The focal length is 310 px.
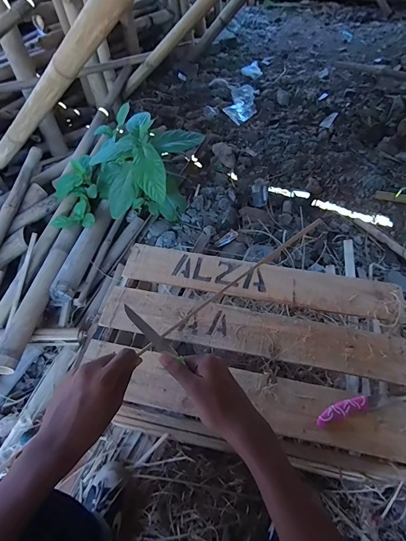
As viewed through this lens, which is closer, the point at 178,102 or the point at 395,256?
the point at 395,256

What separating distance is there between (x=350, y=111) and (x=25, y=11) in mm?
1659

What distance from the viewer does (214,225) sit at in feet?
4.445

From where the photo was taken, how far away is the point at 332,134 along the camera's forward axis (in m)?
1.692

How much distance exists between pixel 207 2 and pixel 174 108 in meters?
0.612

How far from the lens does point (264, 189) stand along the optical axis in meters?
1.456

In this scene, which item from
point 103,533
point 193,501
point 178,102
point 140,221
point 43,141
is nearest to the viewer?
point 103,533

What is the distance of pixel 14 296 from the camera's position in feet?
3.307

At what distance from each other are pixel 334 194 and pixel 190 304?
3.573ft

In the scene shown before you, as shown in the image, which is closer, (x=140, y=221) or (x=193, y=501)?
(x=193, y=501)

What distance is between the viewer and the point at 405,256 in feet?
3.843

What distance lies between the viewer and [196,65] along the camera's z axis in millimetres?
2306

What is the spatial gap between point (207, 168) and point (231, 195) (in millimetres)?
248

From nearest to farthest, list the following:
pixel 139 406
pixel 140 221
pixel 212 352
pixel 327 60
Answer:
pixel 139 406 < pixel 212 352 < pixel 140 221 < pixel 327 60

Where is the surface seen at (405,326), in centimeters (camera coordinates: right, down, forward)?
(65.9, 18.2, 102.1)

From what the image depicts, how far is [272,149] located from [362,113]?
0.614 meters

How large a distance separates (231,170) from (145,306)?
1097mm

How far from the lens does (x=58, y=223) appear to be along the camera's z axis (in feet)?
3.848

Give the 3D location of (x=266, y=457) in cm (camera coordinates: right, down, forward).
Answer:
(6.9, 20.4, 34.1)

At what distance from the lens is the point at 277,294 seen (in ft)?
2.165

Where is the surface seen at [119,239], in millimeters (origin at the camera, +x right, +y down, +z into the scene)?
(-331, -122, 1243)

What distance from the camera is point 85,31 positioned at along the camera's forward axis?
0.691m

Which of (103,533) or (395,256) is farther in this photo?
(395,256)
